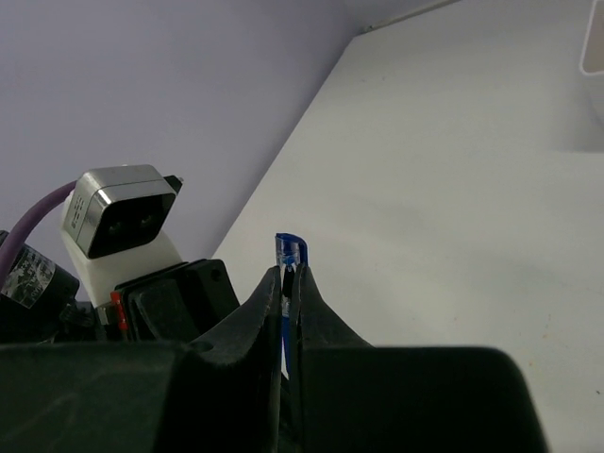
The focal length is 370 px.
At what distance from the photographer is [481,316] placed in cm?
28.9

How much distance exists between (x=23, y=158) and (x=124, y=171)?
476 mm

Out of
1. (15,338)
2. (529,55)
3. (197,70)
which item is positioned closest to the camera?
(15,338)

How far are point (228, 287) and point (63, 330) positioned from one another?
10.2 centimetres

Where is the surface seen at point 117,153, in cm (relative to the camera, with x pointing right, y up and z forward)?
(-30.1, 12.3, 59.8)

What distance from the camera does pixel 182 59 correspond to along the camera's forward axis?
2.024 ft

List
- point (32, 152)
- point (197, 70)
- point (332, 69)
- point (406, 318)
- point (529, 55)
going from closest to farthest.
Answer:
point (406, 318)
point (529, 55)
point (32, 152)
point (197, 70)
point (332, 69)

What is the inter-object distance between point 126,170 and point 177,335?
0.088 metres

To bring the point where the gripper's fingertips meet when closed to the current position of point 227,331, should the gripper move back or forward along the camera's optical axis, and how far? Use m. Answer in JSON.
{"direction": "back", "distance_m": 0.064}

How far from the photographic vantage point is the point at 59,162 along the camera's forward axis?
1.838ft

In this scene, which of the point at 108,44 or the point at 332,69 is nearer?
the point at 108,44

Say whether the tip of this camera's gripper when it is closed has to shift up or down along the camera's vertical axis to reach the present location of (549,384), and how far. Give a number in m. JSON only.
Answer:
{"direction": "down", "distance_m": 0.081}

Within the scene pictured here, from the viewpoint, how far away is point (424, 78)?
1.647 ft

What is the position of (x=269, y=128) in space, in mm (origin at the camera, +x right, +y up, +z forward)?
(-67, 195, 724)

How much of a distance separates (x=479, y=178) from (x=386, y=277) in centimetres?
13.1

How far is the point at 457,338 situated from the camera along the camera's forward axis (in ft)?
0.963

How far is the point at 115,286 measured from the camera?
0.635 ft

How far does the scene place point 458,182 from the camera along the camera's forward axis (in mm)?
371

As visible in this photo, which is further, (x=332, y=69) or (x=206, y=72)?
(x=332, y=69)

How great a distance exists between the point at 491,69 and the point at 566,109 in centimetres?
12.2

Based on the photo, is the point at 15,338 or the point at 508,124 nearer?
the point at 15,338

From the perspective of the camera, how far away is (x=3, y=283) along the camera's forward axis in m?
0.195

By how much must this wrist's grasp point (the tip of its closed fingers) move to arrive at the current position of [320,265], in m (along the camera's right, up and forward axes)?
(0.025, -0.025, 0.307)

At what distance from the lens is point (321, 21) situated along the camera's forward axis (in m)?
0.729

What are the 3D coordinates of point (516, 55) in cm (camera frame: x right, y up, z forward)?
(23.2, 19.0, 40.2)

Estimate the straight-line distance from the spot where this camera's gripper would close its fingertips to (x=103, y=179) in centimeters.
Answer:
10.4

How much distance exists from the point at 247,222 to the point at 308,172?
0.145m
